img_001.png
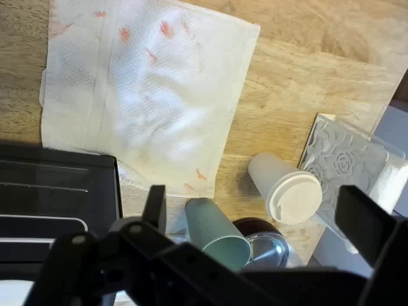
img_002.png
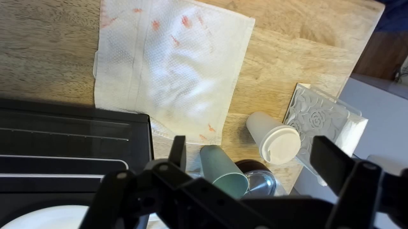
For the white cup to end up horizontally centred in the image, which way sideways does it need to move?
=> left
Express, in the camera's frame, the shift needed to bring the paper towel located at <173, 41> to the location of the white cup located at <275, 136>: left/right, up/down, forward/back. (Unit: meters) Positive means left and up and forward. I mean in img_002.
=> -0.195, -0.173, +0.040
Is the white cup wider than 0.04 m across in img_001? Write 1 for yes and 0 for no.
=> 1
